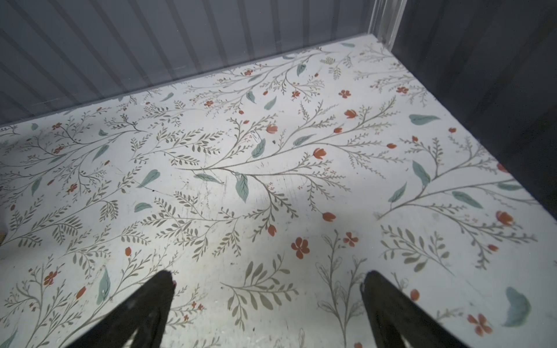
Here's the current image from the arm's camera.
Camera distance of pixel (266, 71)?
Options: 0.62 meters | 0.35 meters | 0.19 meters
0.35 meters
Out of pixel (272, 164) and pixel (366, 16), which one is the farther away?
Options: pixel (272, 164) | pixel (366, 16)
pixel (366, 16)
camera to pixel (151, 255) distance pls
Options: 0.43 meters | 0.13 meters | 0.20 meters | 0.29 meters
0.20 meters
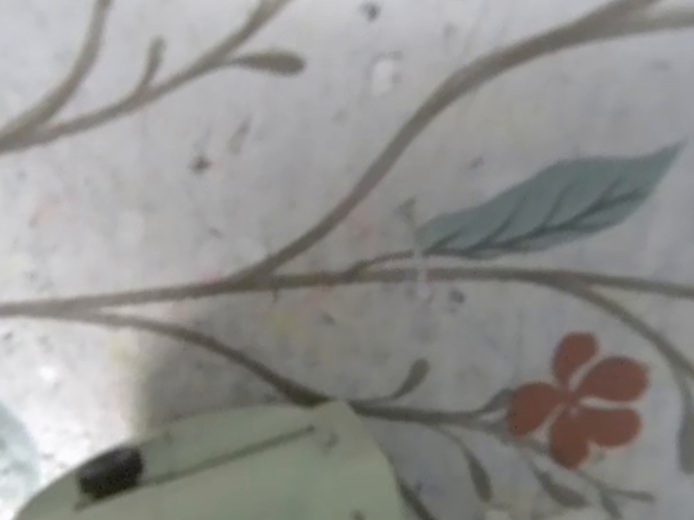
Camera distance of pixel (553, 7)?
Options: 0.08 meters | 0.04 meters
0.08 meters
camera to pixel (631, 102) distance pls
Options: 0.08 meters | 0.12 meters
0.08 meters
